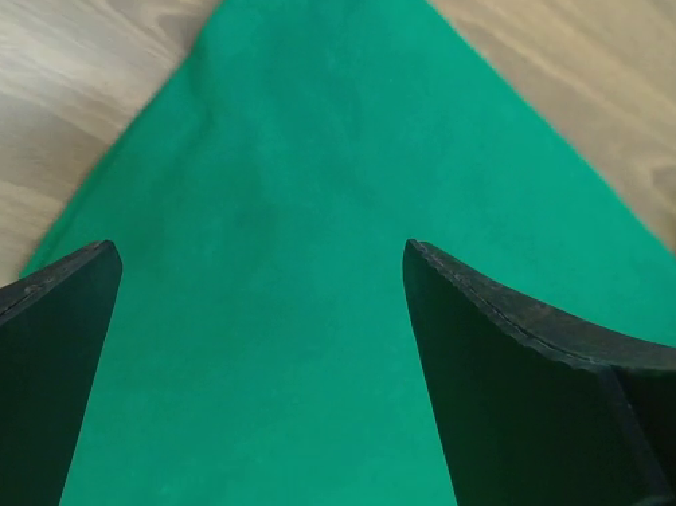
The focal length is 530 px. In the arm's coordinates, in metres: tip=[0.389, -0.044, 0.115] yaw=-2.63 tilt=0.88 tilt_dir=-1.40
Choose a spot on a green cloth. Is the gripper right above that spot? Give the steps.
Green cloth: at (328, 126)
Where the gripper would land: (187, 215)
Offset right in the image ≈ 0.071 m
Offset up in the image ≈ 0.040 m
Image right, in the arm's axes = (cos(yaw), sin(yaw)) = (cos(-2.63), sin(-2.63)) = (-0.872, -0.490)
Image up, in the arm's axes = (-sin(yaw), cos(yaw)) = (0.490, -0.872)
Move = offset right × image right + offset up × image up = 0.071 × (-0.872, -0.490) + 0.040 × (0.490, -0.872) = (-0.042, -0.070) m
Goal = tip + move = (0.389, -0.044) + (-0.042, -0.070) = (0.347, -0.114) m
Distance to move = √((-0.042)² + (-0.070)²) = 0.082 m
Lined up (within 0.02 m)? 0.082 ≥ 0.02, so no
